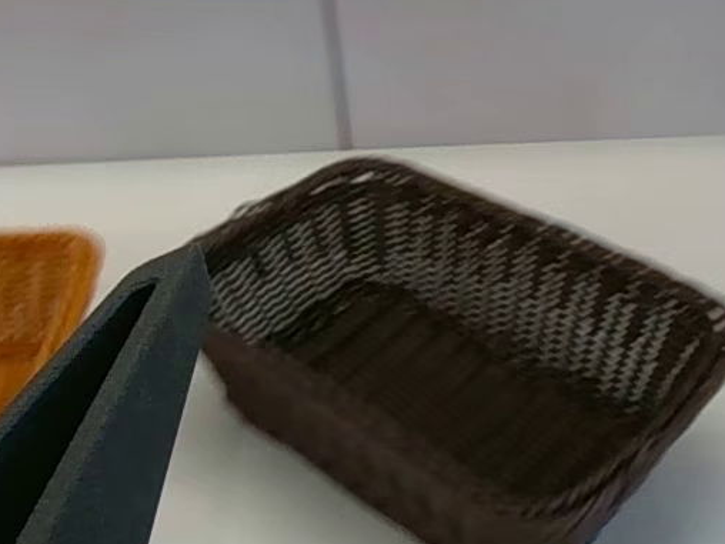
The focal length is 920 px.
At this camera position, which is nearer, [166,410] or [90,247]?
[166,410]

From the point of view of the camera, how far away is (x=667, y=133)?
0.84 meters

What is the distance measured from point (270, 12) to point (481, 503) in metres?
0.50

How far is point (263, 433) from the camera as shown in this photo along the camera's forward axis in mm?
607

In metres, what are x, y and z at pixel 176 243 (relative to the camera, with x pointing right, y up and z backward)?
(-0.149, 0.022, -0.779)

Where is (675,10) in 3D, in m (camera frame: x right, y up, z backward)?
(0.266, 0.221, -0.762)

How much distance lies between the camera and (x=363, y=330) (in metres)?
0.66

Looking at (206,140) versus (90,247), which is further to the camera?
(206,140)

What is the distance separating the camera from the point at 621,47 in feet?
2.61

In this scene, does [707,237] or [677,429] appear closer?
[677,429]

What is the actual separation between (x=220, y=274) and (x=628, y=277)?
9.82 inches

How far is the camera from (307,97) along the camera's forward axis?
839 millimetres

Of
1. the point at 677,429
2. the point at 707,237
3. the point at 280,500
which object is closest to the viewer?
the point at 677,429

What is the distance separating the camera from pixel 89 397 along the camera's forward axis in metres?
0.10

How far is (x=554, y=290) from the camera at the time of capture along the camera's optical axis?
57.2 centimetres

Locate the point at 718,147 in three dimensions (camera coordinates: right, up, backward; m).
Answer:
(0.334, 0.116, -0.832)

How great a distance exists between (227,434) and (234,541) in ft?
0.29

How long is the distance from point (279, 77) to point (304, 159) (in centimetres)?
7.8

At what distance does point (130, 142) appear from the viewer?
88.2cm

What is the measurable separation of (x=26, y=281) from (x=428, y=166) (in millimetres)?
364

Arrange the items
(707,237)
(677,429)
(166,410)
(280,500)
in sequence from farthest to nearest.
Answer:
1. (707,237)
2. (280,500)
3. (677,429)
4. (166,410)

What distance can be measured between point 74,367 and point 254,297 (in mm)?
512

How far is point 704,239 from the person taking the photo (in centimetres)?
72.9
